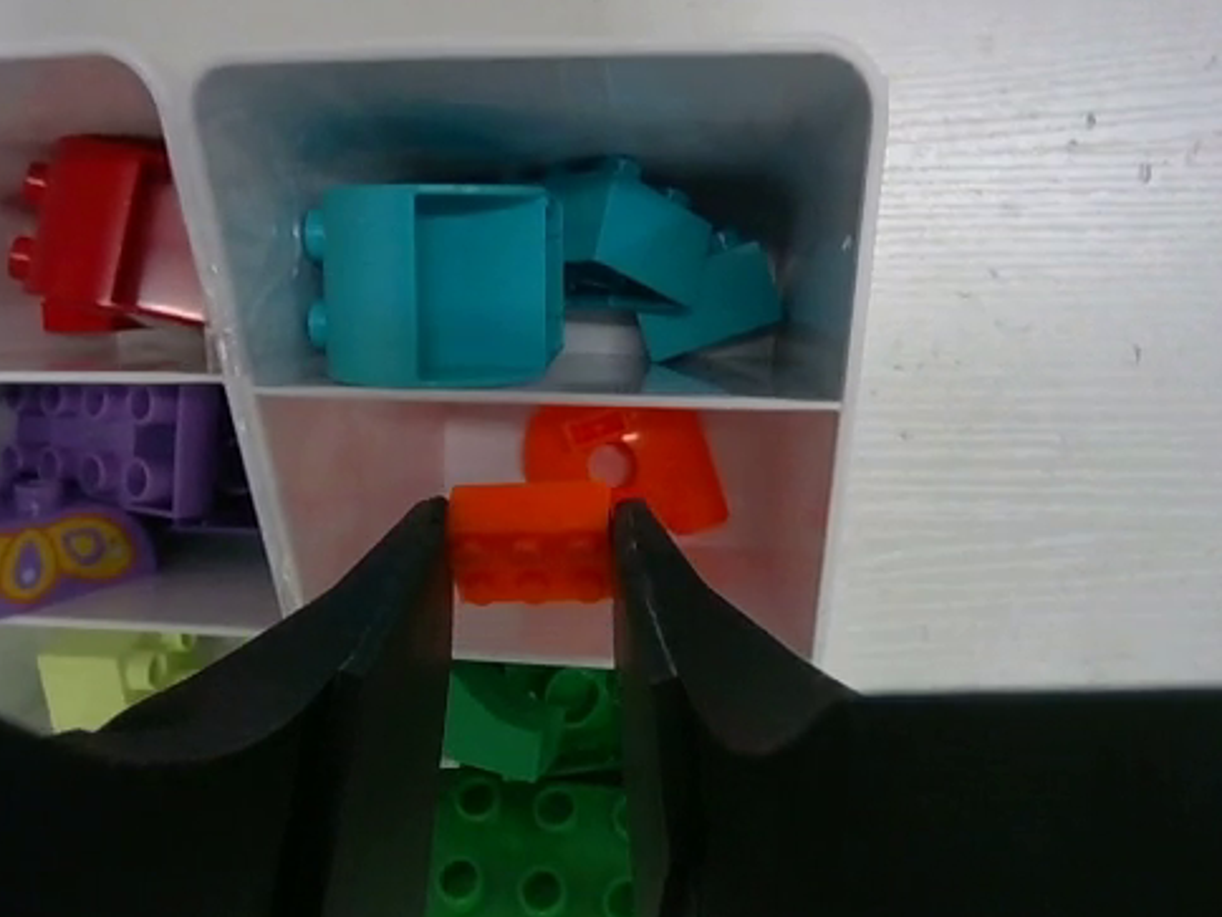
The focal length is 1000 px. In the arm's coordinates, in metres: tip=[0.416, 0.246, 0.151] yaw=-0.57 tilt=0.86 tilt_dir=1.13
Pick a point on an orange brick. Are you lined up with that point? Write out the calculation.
Orange brick: pixel (528, 544)
Going straight down, the gripper lands at: (535, 522)
Error right in the picture ≈ 0.002 m
Error up in the picture ≈ -0.001 m
Picture right, in the arm's axes = (cos(yaw), sin(yaw)) = (cos(-0.57), sin(-0.57)) = (0.842, -0.540)
Picture up, in the arm's axes = (-sin(yaw), cos(yaw)) = (0.540, 0.842)
Move = error right × picture right + error up × picture up = 0.002 × (0.842, -0.540) + (-0.001) × (0.540, 0.842) = (0.001, -0.002) m
New position = tip + move = (0.416, 0.246) + (0.001, -0.002) = (0.417, 0.244) m
Distance to move = √(0.001² + (-0.002)²) = 0.002 m
Lined up (within 0.02 m)? 0.002 < 0.02, so yes
